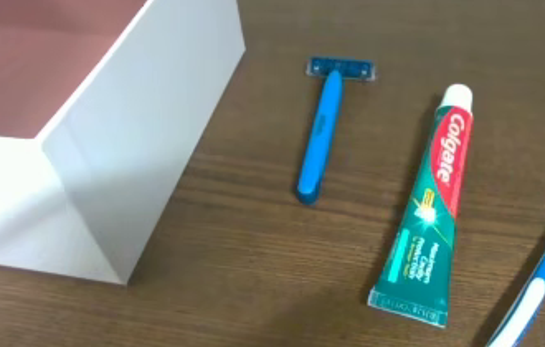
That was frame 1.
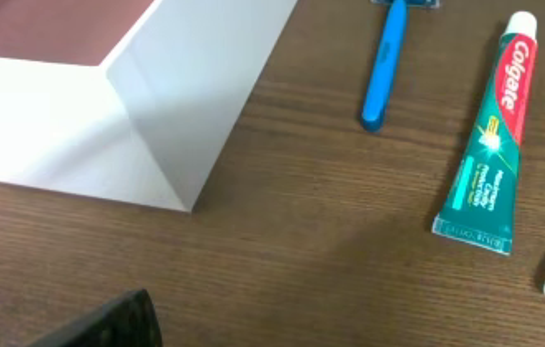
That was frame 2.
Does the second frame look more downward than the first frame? yes
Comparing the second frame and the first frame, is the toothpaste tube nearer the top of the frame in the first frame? no
